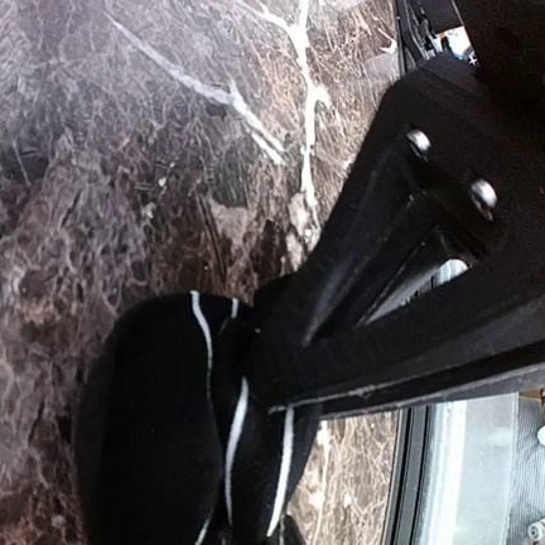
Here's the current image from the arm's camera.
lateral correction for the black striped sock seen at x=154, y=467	2.0cm left
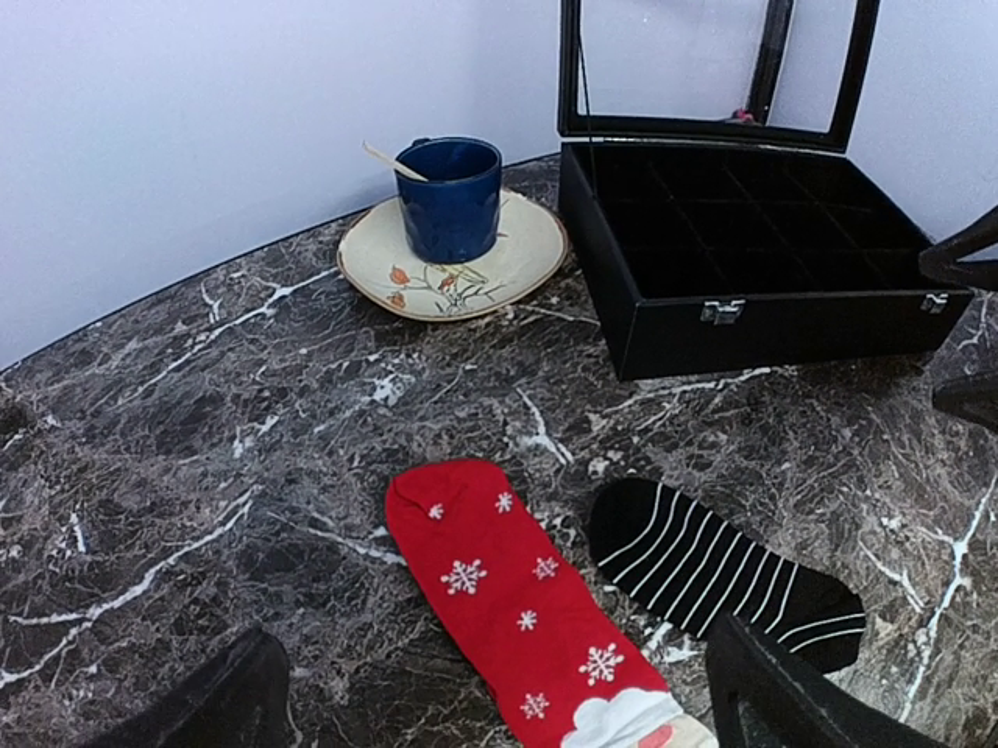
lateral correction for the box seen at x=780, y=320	21.0cm right
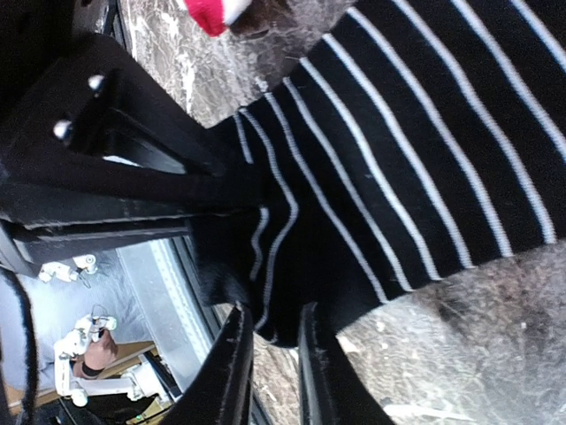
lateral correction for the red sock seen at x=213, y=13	2.6cm left
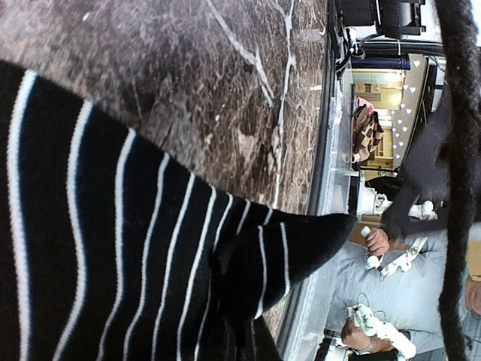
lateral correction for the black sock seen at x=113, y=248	2.7cm left
